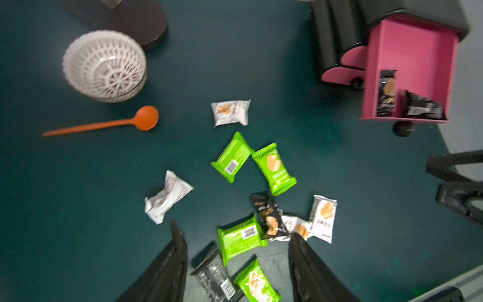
Is the target, the white packet at [178, 188], left or right of where the fingers are?
Options: right | left
Answer: left
Is the target, the orange spoon at [146, 117], left or right of where the fingers are?
Options: left | right
Answer: left
Tell me the along-axis distance from the gripper's tips to the barcode-up green packet at [235, 154].
Options: 5 inches | 9 inches
Answer: 9 inches
How far ahead of the fingertips is the orange spoon at [146, 117], measured along the gripper's pointing direction?
Options: 6 inches | 9 inches | 5 inches
Answer: 9 inches
